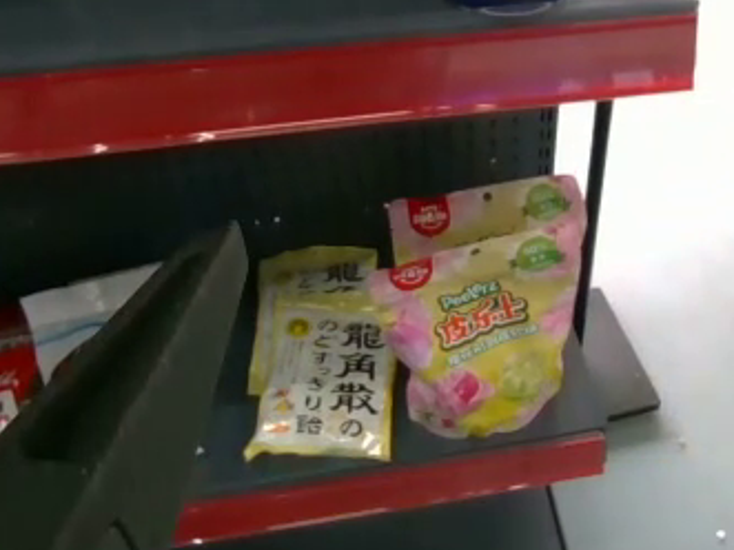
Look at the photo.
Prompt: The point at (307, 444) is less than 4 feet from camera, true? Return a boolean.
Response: True

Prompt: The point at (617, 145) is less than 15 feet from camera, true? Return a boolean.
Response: True

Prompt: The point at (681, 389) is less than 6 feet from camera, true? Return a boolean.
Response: True

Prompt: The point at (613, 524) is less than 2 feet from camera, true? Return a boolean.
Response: False

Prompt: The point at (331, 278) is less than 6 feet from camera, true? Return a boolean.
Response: True

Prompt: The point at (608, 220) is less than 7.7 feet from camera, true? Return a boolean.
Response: True

